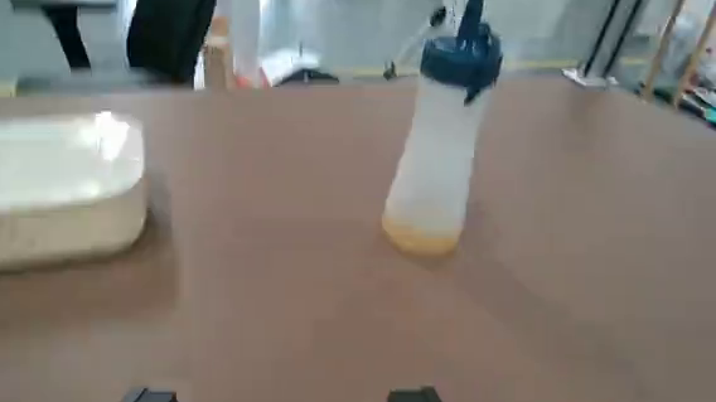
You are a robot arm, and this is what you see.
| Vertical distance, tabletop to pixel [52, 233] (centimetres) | 3.4 |
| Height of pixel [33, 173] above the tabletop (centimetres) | 6.2 |
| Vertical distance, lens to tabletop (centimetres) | 25.5 |
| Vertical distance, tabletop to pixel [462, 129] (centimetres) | 11.2 |
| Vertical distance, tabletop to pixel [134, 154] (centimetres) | 6.4 |
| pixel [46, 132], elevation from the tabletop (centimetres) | 6.4 |
